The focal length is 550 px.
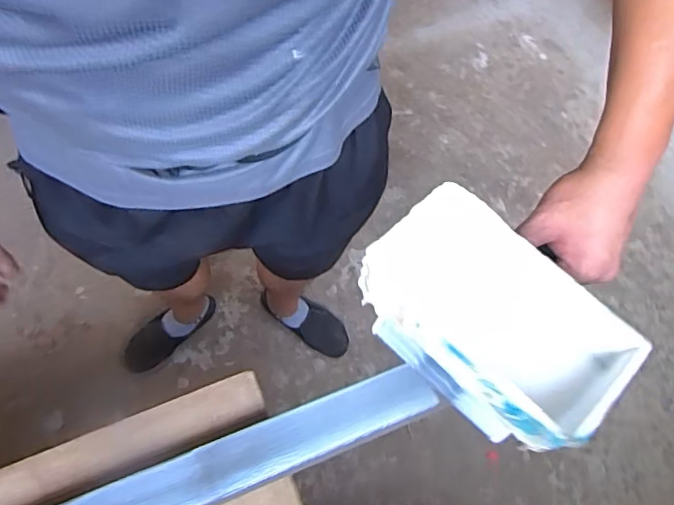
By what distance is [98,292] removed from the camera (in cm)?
141.2

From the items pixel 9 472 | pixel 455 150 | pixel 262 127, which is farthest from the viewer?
pixel 455 150

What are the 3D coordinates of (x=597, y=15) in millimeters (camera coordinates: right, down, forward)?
(814, -742, 1727)

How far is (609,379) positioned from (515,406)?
6.7 centimetres

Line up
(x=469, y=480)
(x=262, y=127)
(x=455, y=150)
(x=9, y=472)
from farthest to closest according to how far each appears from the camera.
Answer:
(x=455, y=150) > (x=469, y=480) > (x=9, y=472) > (x=262, y=127)

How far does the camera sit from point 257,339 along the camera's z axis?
1.372 metres

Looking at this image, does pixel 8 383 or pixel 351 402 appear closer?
pixel 351 402

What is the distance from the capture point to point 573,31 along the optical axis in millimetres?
1740

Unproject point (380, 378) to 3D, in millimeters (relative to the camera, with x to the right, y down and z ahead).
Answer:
(46, 134, 586)

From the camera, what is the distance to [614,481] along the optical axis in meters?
1.287

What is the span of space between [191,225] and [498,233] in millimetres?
316

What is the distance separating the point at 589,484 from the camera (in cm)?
125.4

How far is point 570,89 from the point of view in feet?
5.389

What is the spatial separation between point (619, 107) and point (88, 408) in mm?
1275

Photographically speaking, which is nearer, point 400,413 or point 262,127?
point 262,127

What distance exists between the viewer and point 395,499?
4.000ft

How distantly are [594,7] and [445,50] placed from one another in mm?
508

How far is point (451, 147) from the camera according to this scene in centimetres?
156.0

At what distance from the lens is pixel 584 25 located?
174.0 centimetres

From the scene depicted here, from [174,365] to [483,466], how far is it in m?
0.769

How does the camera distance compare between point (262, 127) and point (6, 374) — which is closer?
point (262, 127)

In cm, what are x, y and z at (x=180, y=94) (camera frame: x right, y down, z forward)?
(-8.8, -8.9, 31.1)

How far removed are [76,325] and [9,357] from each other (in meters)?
0.171
